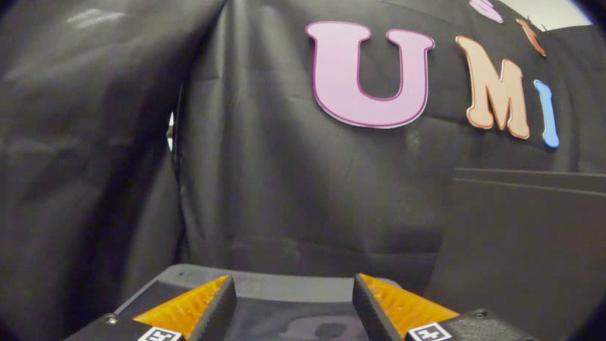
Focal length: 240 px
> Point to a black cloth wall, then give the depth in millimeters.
(295, 200), 507 mm
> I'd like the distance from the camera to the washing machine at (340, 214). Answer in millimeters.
washing machine not found
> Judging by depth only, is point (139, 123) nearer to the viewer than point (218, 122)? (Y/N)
Y
